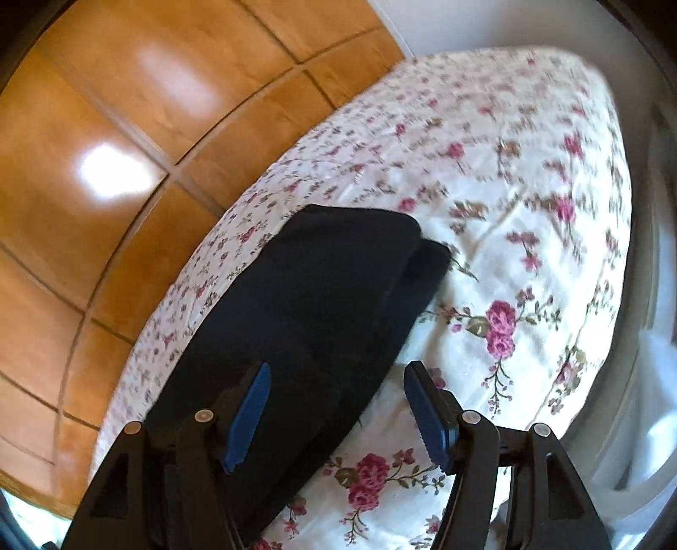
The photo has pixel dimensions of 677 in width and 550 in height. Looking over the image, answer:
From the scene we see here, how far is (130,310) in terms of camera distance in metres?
0.448

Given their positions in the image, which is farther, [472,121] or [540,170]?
[472,121]

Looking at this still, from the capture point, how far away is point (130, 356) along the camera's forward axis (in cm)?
43.9

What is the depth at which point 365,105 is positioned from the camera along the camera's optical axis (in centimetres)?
41.8

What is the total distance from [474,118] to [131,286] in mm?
661

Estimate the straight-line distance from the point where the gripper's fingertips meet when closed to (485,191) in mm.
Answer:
150

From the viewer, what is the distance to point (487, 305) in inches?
4.48

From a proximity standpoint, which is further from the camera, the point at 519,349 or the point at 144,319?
the point at 144,319

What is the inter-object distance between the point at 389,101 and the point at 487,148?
0.310m

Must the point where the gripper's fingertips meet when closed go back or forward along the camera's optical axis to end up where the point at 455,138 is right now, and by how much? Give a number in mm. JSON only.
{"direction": "forward", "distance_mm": 73}

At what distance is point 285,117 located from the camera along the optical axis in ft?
1.583

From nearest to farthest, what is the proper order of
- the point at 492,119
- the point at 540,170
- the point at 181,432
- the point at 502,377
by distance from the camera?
the point at 181,432, the point at 502,377, the point at 540,170, the point at 492,119

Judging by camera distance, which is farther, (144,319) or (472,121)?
(144,319)

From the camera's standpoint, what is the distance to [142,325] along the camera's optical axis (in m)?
0.479

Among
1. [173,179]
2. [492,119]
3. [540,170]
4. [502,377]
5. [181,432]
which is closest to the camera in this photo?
[181,432]

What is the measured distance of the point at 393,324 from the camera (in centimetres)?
13.0

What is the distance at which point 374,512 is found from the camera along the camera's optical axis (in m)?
0.088

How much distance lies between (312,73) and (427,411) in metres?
0.690

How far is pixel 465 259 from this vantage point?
0.133 metres

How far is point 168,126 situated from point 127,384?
1.710ft

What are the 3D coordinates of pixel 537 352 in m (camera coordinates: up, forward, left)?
(-0.026, 0.090, -0.091)

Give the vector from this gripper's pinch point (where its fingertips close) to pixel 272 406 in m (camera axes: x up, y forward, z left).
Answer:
(-0.028, 0.007, 0.038)

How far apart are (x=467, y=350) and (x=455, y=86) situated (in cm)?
42.9

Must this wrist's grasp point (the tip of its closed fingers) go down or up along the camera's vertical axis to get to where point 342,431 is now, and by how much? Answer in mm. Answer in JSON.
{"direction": "down", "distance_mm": 32}

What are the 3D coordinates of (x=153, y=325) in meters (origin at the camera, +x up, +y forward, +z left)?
(-0.060, 0.404, 0.349)

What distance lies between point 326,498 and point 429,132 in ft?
1.096

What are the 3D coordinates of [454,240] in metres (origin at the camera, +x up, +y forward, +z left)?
(0.032, 0.143, -0.071)
